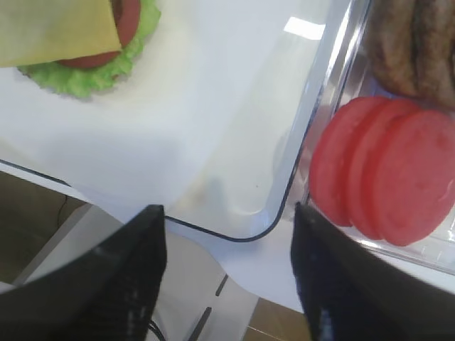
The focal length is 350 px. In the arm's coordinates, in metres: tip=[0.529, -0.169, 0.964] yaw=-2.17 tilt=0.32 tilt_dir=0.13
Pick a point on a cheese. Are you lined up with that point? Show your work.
Cheese: pixel (41, 31)
Spot straight below the gripper: (266, 169)
Gap right in the picture ~ -0.134 m
Gap up in the picture ~ 0.088 m
Picture right, in the arm's axes = (cos(yaw), sin(yaw)) = (cos(-2.17), sin(-2.17)) = (-0.564, -0.826)
Picture up, in the arm's axes = (-sin(yaw), cos(yaw)) = (0.826, -0.564)
Move = gap right * picture right + gap up * picture up = -0.134 * (-0.564, -0.826) + 0.088 * (0.826, -0.564) = (0.148, 0.061) m
New position = tip + move = (0.529, -0.169) + (0.148, 0.061) = (0.677, -0.108) m
Distance to move = sqrt(0.148**2 + 0.061**2) = 0.160 m
Lined up (within 0.02 m)? 0.160 >= 0.02, so no
